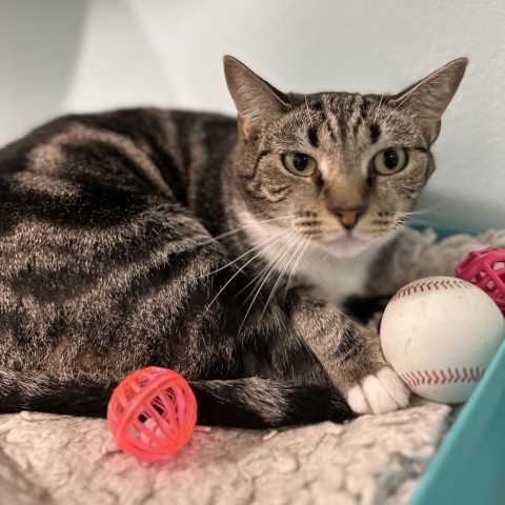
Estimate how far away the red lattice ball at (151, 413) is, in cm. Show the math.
Edges: (151, 366), (151, 461)
True size ~ 5.5 cm
Size in pixels = 461 - 366 = 95 px
Focal length ~ 530 px
Depth = focal length * true size / size in pixels = 530 * 5.5 / 95 = 30.7 cm
